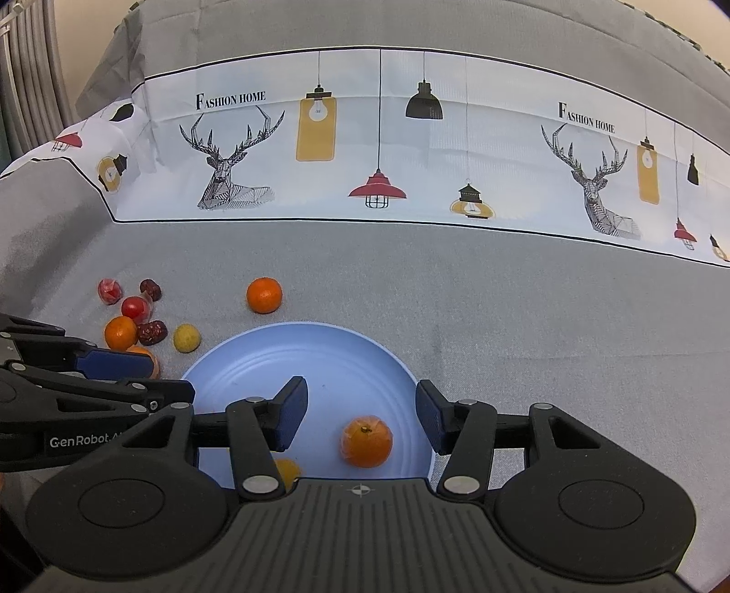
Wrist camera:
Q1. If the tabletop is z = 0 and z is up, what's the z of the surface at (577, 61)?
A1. 24.9 centimeters

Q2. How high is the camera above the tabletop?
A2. 24.3 centimeters

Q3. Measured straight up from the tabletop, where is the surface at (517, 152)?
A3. 7.0 centimeters

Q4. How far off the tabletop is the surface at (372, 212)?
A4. 0.0 centimeters

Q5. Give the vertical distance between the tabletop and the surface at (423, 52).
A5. 20.7 centimeters

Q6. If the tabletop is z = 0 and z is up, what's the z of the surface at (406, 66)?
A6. 18.0 centimeters

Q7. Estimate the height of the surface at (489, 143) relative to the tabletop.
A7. 7.6 centimeters

